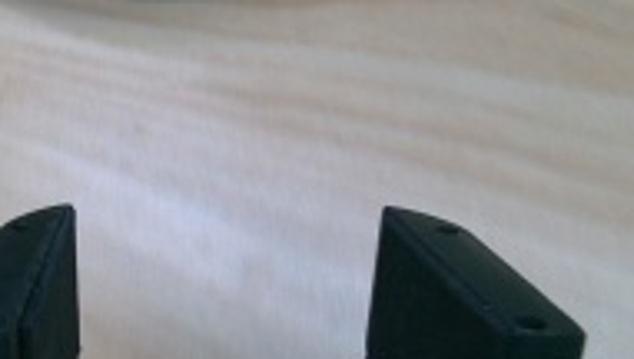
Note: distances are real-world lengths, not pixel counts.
<question>Measure how far the spot at pixel [224, 91] and the spot at pixel [599, 94] are from each other. A rough figure will do.</question>
<answer>roughly 9 cm</answer>
<question>The spot at pixel [280, 31] vs the spot at pixel [214, 337]: is the first one farther from the camera?</question>
<answer>Yep</answer>
<question>which is deeper the spot at pixel [307, 354] or the spot at pixel [224, 91]</question>
<answer>The spot at pixel [224, 91] is the more distant one.</answer>
